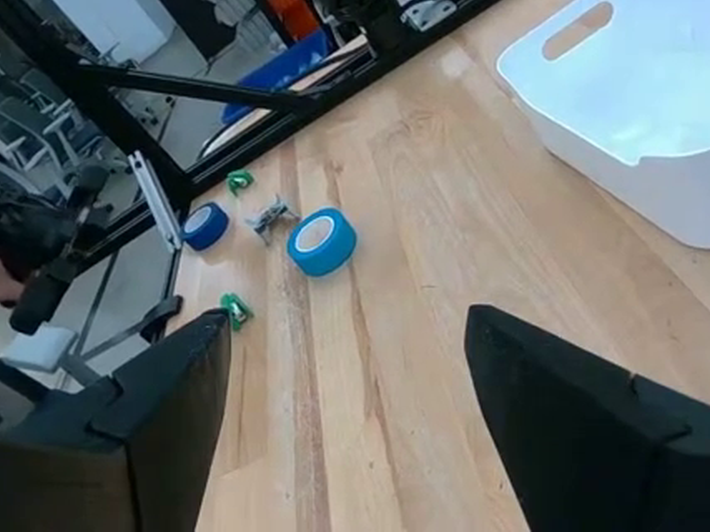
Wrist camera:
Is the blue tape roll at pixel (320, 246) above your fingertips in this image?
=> yes
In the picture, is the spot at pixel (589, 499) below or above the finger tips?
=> below
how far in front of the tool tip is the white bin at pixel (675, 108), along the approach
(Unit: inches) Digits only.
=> 11.2
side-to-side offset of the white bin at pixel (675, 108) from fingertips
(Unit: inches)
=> 10.0 to the right
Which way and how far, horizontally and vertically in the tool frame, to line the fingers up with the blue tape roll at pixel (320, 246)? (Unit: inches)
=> 0.4 to the right, 4.7 down
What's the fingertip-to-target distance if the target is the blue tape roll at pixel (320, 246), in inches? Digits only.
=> 14.4
